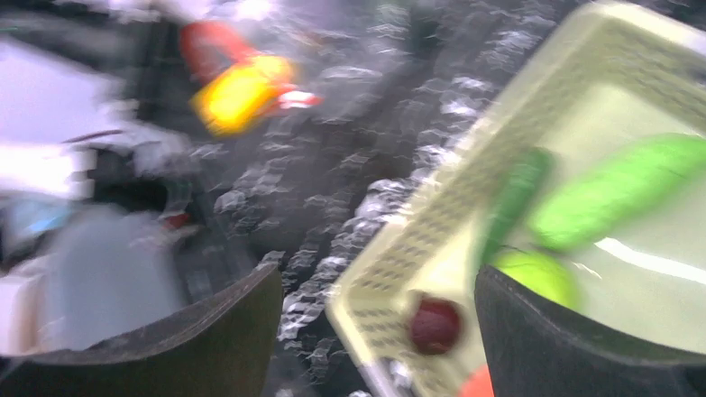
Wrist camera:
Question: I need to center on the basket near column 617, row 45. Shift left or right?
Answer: Right!

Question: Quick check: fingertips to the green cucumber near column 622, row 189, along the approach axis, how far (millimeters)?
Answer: That'd be 94 millimeters.

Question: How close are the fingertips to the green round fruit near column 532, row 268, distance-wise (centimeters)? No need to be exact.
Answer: It measures 15 centimeters.

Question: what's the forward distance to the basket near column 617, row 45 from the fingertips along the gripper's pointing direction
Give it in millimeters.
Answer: 176 millimeters more.

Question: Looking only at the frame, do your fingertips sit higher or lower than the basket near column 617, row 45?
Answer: The fingertips are lower in the frame.

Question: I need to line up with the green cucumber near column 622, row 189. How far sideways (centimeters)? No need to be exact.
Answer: Just about 16 centimeters right.

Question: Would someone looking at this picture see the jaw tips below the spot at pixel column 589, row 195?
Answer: Yes.

